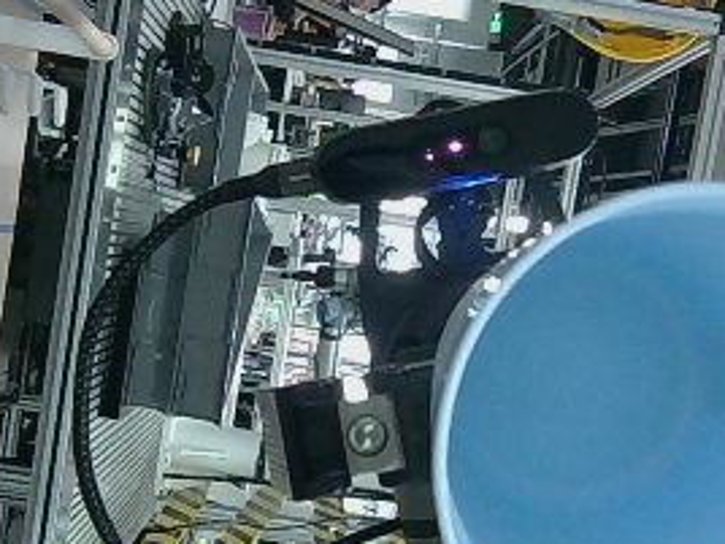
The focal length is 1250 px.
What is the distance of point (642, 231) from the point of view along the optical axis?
0.263 metres

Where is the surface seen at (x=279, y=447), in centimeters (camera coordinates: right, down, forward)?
(-1.9, 4.1, 28.9)

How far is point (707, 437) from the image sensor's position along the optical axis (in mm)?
293

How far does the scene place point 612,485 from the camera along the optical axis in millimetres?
302

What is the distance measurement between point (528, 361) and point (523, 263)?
46 mm

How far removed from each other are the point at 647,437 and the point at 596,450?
13 mm

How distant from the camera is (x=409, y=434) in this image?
0.290 metres

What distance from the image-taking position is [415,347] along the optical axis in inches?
13.94

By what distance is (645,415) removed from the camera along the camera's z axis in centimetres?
30.1

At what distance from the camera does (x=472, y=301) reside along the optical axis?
276 mm

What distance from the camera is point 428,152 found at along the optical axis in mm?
385

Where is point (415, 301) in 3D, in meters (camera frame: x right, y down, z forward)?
(0.015, 0.009, 0.365)

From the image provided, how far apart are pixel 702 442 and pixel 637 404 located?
0.058 feet

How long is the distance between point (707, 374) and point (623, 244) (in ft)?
0.136

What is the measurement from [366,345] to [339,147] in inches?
2.58

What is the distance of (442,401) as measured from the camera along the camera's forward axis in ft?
0.809

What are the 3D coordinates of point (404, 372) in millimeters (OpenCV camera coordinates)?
(10, 24, 302)
